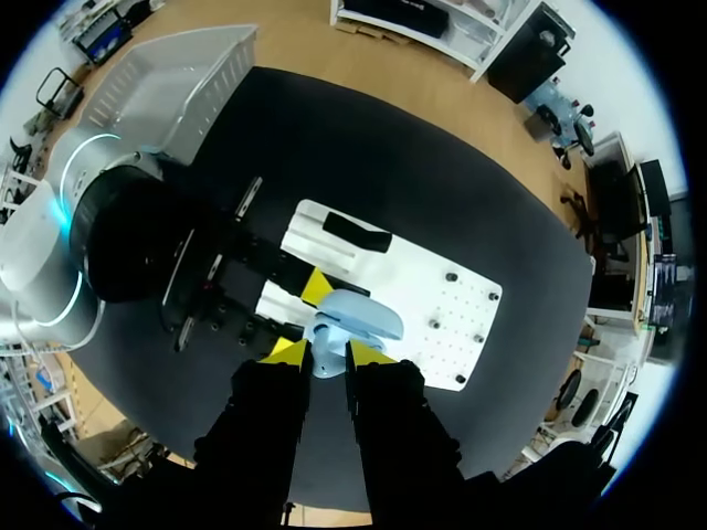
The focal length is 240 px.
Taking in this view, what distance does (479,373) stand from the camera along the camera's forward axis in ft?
0.888

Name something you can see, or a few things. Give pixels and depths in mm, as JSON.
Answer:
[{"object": "case", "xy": [359, 318], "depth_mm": 116}]

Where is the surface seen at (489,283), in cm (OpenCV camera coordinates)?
(20.8, 3.5, 27.2)

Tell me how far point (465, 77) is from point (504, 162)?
2.432 feet

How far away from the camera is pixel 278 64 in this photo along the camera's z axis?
1.056 meters

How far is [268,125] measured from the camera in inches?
10.28

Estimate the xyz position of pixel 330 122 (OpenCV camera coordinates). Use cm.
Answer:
(-1.0, -17.8, 26.9)

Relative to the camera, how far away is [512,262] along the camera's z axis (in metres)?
0.283

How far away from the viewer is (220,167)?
0.830 feet

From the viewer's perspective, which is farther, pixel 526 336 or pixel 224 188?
pixel 526 336

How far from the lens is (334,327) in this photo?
124 mm

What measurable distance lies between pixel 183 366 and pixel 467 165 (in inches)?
18.97

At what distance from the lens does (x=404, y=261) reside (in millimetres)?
262

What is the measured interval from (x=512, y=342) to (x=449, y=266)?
186mm

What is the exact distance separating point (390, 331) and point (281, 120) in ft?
0.927

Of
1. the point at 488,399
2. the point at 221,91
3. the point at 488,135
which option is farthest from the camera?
the point at 488,135

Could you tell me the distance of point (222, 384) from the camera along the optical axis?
0.238 m

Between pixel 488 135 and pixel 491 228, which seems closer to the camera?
pixel 491 228
